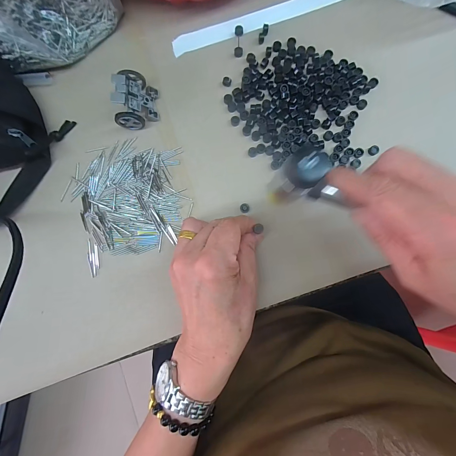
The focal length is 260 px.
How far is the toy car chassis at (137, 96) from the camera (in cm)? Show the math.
Opposite edges: (133, 70), (133, 130)
Real size ≈ 5.9 cm
Apparent size = 130 − 70 = 60 px
Depth = focal length × real size / apparent size = 260 × 5.9 / 60 = 25.6 cm
